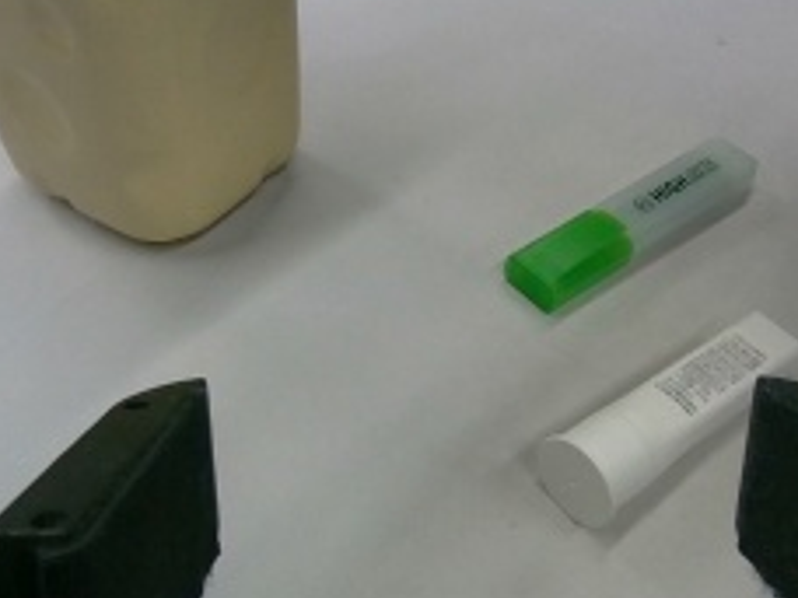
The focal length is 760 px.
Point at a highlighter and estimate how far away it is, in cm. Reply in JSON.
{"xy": [624, 229], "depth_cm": 27.1}
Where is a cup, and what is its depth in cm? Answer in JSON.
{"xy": [134, 71], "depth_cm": 21.2}
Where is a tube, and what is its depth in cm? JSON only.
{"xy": [666, 417], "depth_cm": 21.0}
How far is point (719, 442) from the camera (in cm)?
23.5
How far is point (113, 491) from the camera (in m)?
0.073
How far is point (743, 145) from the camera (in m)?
0.337
